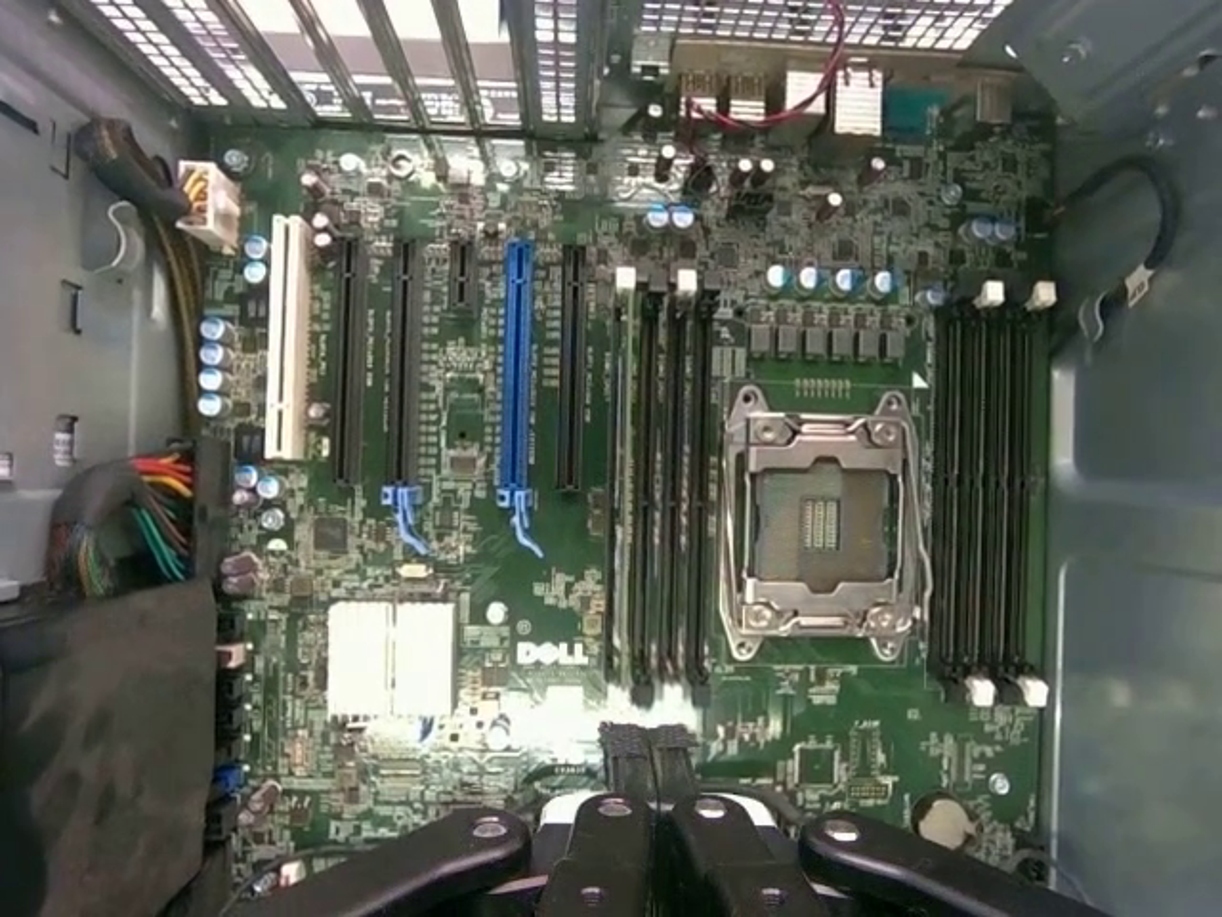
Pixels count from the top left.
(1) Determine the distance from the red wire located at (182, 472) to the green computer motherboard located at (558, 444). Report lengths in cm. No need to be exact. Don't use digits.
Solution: thirteen centimetres
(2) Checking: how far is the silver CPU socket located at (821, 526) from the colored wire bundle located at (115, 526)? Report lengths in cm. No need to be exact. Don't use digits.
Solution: twenty-four centimetres
